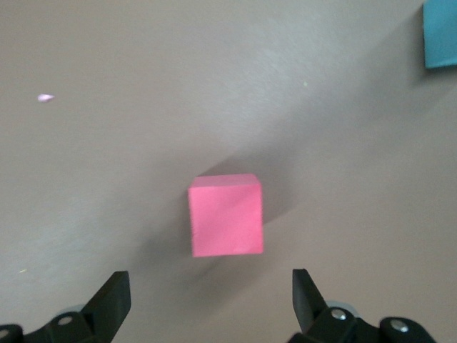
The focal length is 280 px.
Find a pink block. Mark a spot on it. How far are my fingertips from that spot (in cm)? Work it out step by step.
Where the fingertips would meet: at (212, 273), depth ≈ 16.4 cm
Pink block: at (224, 201), depth ≈ 22.5 cm
Ahead = object depth - fingertip depth = 22.5 - 16.4 = 6.1 cm
Right of the fingertips ≈ 0.6 cm
Down from the fingertips ≈ -3.6 cm
Distance = √(ahead² + right² + down²) = √(6.1² + 0.6² + (-3.6)²) = 7.1 cm
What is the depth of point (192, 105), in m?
0.272
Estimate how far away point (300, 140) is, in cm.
27.7
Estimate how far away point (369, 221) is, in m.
0.288
